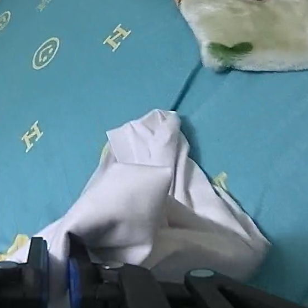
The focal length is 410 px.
As far as I can tell, the sheet at (74,81) is 63.4 cm from the camera.
Subtracting the depth of the surface at (200,99) from that of the surface at (8,32) gives 50.0 cm.
Looking through the camera, the surface at (196,57) is about 48.8 cm away.
The 3D distance between the sheet at (74,81) and the surface at (196,57) comes to 23.0 cm.
The surface at (36,16) lies at roughly 87.6 cm from the camera.
Of the surface at (0,231) and the surface at (286,95), the one nearer the lens is the surface at (286,95).
From where the picture was taken, the surface at (270,26) is about 41.0 cm away.
